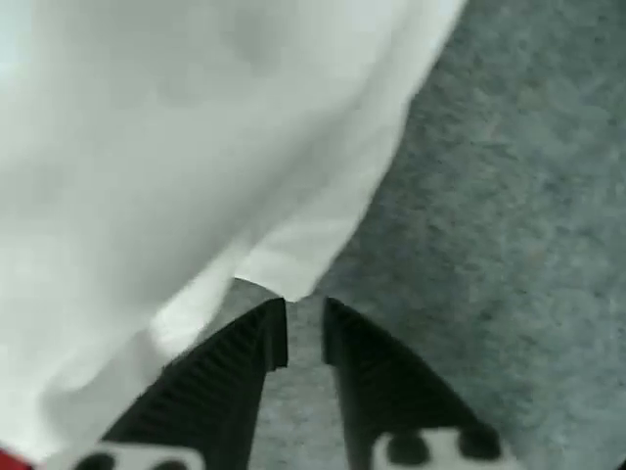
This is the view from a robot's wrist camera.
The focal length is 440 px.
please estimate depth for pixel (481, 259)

19.2 cm

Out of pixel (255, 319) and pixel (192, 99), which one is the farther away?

pixel (192, 99)

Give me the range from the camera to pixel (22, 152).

15.8 cm

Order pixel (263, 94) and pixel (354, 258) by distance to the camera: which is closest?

pixel (263, 94)

